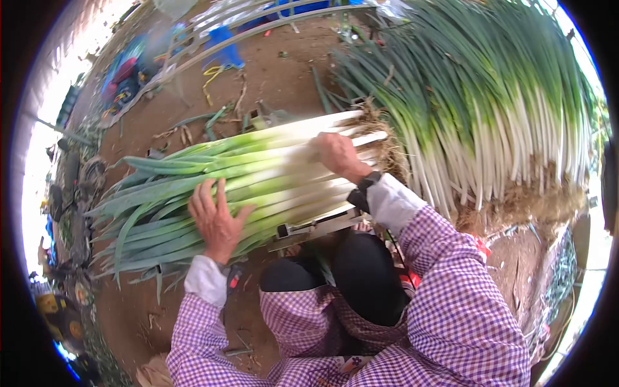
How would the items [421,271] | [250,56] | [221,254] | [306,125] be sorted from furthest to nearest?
[250,56], [306,125], [221,254], [421,271]

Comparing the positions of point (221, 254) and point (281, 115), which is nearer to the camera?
point (221, 254)

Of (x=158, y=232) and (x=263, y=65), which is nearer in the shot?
(x=158, y=232)

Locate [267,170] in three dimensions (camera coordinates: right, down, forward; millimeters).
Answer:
(-110, -37, 447)

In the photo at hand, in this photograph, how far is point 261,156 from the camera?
43.4 cm

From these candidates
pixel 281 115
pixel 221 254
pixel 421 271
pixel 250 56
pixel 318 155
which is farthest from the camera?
pixel 250 56

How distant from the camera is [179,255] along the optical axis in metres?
0.372

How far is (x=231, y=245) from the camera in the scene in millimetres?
368

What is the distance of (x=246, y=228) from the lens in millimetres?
416

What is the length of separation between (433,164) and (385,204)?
487 mm

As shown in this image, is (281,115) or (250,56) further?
(250,56)

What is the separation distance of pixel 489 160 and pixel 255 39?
5.049 feet

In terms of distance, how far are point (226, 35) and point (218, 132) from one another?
627 mm

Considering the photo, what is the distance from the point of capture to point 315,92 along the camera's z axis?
94.3 cm

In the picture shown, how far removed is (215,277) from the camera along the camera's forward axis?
298 millimetres

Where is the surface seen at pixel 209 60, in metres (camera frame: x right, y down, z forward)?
(-0.686, -0.821, 0.956)

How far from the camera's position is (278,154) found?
443 mm

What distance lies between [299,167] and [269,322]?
347mm

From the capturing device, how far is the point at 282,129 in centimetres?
49.9

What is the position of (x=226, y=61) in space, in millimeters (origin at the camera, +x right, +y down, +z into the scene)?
(-579, -820, 1010)

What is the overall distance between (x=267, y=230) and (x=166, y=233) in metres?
0.263

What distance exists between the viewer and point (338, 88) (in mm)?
907

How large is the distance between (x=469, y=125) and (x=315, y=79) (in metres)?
0.786
